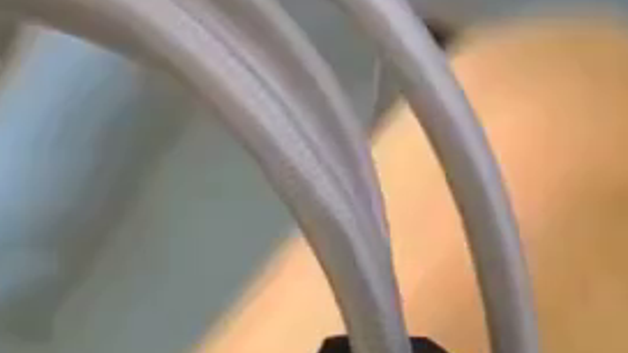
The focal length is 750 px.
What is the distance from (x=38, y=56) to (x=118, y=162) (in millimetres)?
59

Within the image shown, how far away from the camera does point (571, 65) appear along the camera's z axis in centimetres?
18.4

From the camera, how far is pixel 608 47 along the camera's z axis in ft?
0.58

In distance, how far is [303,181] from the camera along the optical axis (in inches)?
3.10

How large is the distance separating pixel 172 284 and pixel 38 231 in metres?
0.06

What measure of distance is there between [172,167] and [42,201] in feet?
0.18

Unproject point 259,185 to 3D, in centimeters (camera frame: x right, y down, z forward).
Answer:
(-2.2, 0.4, 30.2)

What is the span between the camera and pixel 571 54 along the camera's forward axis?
0.18 metres

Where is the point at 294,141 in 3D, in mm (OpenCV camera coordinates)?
(-2, -3, 79)

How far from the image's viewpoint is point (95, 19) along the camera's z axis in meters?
0.08

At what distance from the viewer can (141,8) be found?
0.243 ft

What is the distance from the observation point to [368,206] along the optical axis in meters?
0.09

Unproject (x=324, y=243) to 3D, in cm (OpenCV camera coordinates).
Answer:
(0.1, 0.7, 8.1)

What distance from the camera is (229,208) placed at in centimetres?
30.4

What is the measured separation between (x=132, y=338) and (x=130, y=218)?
5.6 cm

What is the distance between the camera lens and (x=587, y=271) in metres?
0.21
